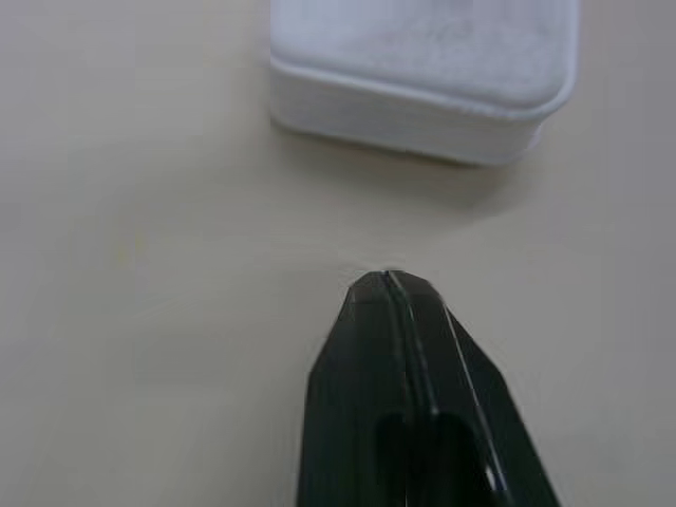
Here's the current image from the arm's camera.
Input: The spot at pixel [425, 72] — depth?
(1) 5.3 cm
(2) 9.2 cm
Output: 2
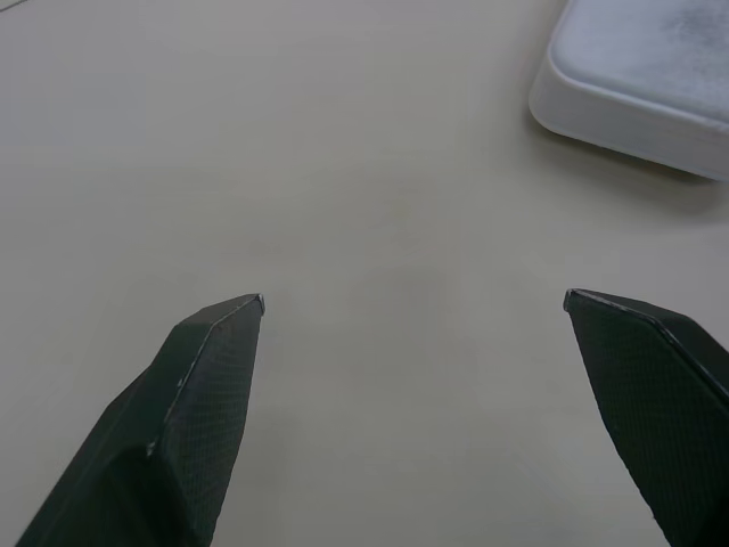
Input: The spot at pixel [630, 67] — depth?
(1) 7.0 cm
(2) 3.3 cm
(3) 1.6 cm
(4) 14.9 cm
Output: 4
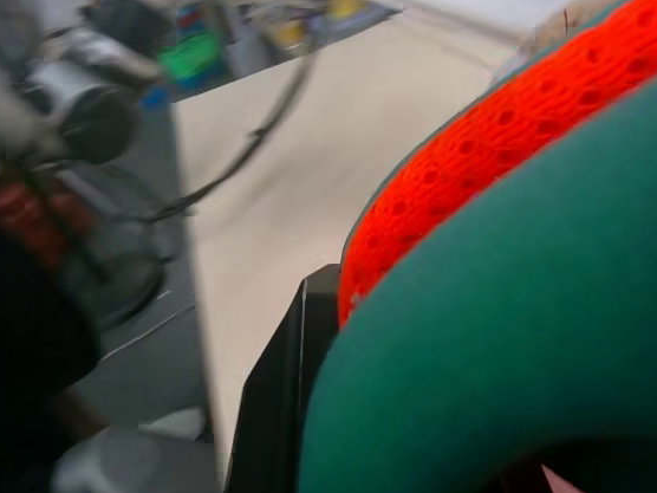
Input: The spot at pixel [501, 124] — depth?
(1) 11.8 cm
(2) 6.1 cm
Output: 2
